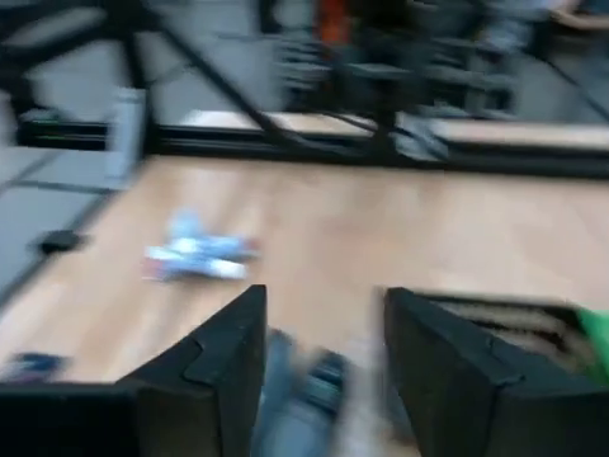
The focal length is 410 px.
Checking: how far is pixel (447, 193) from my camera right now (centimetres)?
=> I'd estimate 55.8 centimetres.
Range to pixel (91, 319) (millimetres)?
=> That's 382 millimetres.
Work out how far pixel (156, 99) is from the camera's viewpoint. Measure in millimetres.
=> 605 millimetres.
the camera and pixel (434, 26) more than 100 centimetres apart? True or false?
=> False
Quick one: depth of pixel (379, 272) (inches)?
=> About 17.1 inches.
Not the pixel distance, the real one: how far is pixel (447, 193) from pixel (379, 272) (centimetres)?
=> The distance is about 19.0 centimetres.
